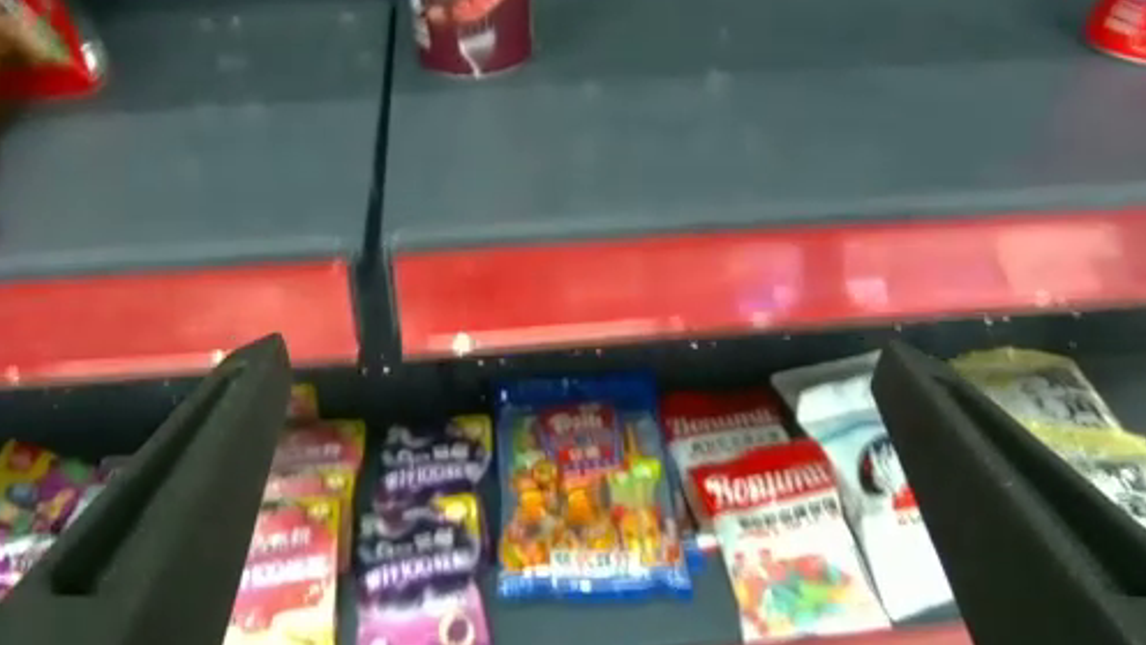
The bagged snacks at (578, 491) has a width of 15.2 cm.
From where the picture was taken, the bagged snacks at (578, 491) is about 67.8 cm away.
